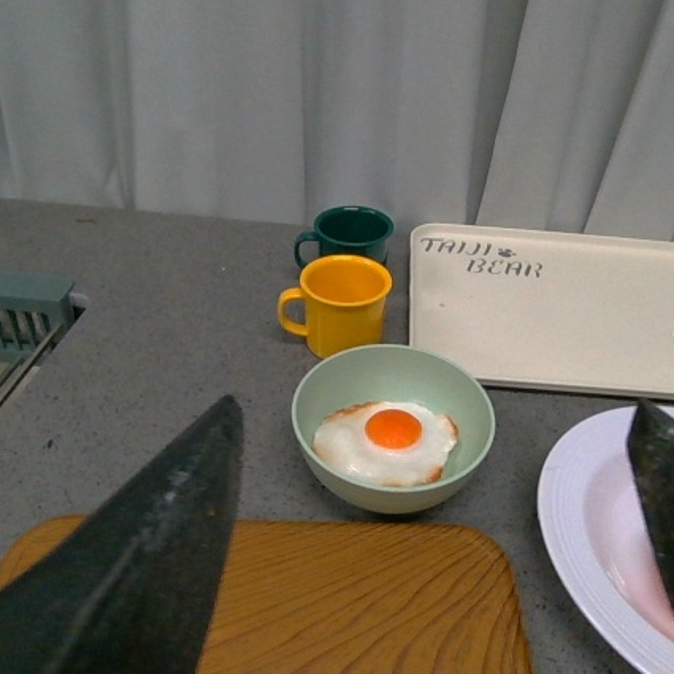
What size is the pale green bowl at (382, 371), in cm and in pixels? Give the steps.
Actual span: about 13.0 cm
Edge pixels: (294, 428), (494, 428)
Span in pixels = 494 - 294 = 200 px
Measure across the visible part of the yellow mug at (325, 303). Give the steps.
Actual span: about 8.6 cm
Edge pixels: (281, 295), (382, 315)
Span in pixels = sqrt((382 - 281)^2 + (315 - 295)^2) = 103 px
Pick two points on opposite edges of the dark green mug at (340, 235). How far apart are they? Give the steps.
Actual span: about 9.4 cm
Edge pixels: (296, 238), (393, 232)
Span in pixels = sqrt((393 - 296)^2 + (238 - 232)^2) = 97 px
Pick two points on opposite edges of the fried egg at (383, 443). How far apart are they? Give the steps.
Actual span: about 9.6 cm
Edge pixels: (314, 438), (452, 448)
Span in pixels = sqrt((452 - 314)^2 + (448 - 438)^2) = 138 px
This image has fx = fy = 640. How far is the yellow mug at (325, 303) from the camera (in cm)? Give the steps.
Distance from the camera = focal length * actual span / span in pixels = 640 * 8.6 / 103 = 53.4 cm
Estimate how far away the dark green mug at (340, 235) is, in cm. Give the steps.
Distance from the camera = focal length * actual span / span in pixels = 640 * 9.4 / 97 = 62.0 cm
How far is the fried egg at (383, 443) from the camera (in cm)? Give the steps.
Distance from the camera = focal length * actual span / span in pixels = 640 * 9.6 / 138 = 44.5 cm
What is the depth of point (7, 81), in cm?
68.2
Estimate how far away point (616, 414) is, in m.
0.467
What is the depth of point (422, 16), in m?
0.613
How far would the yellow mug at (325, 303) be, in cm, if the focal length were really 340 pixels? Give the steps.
Distance from the camera = focal length * actual span / span in pixels = 340 * 8.6 / 103 = 28.4 cm
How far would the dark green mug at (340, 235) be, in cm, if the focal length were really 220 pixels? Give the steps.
Distance from the camera = focal length * actual span / span in pixels = 220 * 9.4 / 97 = 21.3 cm
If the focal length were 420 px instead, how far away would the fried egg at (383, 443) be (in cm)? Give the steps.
Distance from the camera = focal length * actual span / span in pixels = 420 * 9.6 / 138 = 29.2 cm
